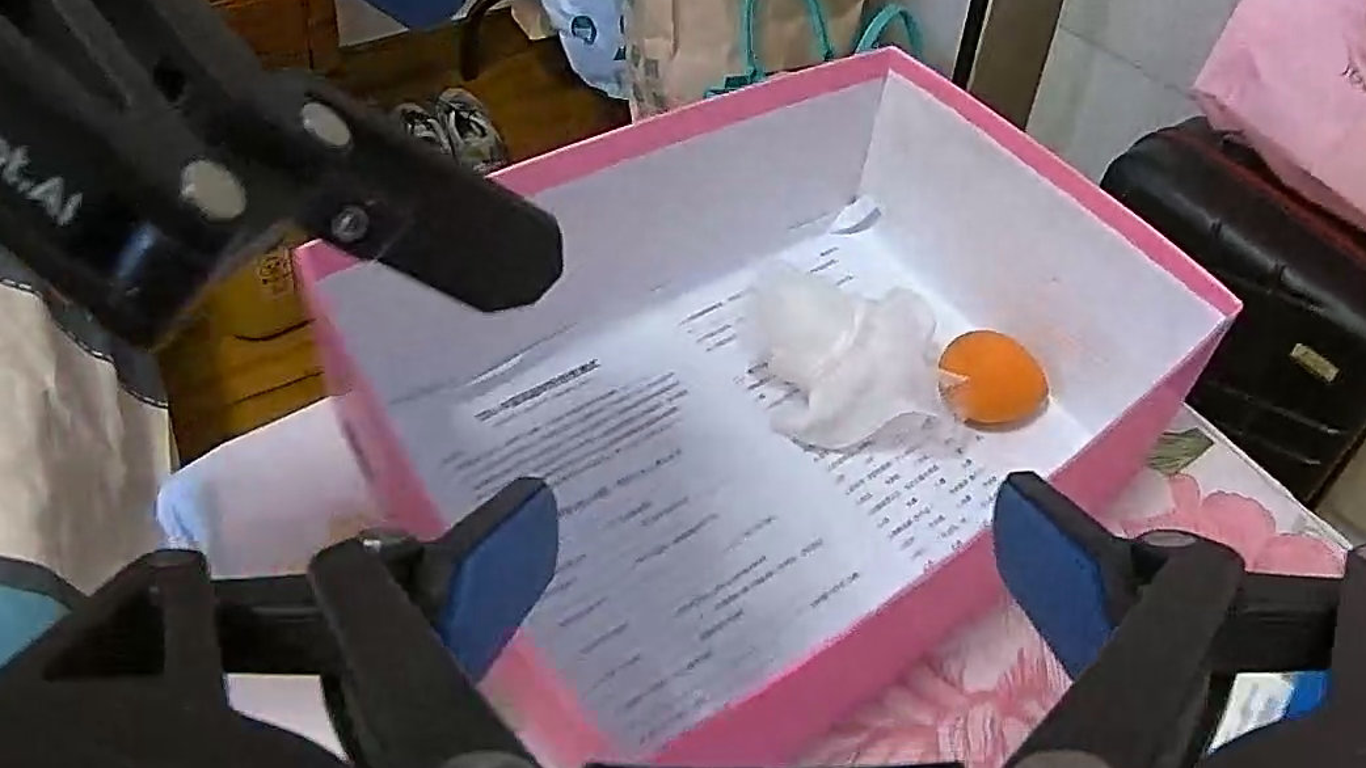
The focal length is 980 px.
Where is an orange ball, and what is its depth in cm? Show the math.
Location: (994, 383)
Edge pixels: (977, 331), (1008, 424)
Apparent span = √((1008 − 977)² + (424 − 331)²) = 98 px
True span ≈ 4.4 cm
Distance from the camera = focal length × true span ÷ apparent span = 980 × 4.4 ÷ 98 = 44.0 cm
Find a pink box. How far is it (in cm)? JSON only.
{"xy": [863, 169], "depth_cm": 50.3}
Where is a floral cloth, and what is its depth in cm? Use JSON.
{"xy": [972, 696], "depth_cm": 34.2}
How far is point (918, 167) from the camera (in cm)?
47.2
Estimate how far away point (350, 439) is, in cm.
36.1
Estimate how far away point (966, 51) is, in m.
1.00
